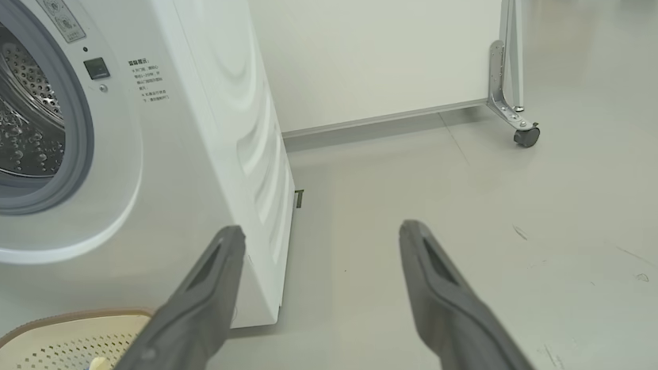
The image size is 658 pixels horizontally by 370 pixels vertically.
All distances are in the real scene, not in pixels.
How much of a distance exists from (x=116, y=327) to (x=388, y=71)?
0.855 meters

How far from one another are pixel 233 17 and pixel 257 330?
1.708 ft

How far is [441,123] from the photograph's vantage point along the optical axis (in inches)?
47.00

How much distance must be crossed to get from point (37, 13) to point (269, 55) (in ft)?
2.159

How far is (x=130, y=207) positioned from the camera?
1.673ft

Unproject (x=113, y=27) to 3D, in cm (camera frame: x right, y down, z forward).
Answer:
(-21.3, -15.6, 38.4)

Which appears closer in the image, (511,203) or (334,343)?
(334,343)

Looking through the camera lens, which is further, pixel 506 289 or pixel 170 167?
pixel 506 289

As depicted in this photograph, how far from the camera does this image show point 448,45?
1.041 meters

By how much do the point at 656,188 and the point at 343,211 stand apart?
25.19 inches

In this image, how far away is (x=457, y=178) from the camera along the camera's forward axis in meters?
0.949

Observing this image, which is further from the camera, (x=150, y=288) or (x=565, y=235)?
(x=565, y=235)

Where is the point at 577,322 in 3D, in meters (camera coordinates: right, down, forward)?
(0.368, 0.205, 0.586)

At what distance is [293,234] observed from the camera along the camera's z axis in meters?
0.879

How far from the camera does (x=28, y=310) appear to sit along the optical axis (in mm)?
625

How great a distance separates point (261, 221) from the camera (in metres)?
0.641

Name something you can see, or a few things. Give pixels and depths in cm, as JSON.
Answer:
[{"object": "wheeled panel", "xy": [371, 4], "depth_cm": 97.0}]

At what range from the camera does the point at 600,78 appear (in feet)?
4.117
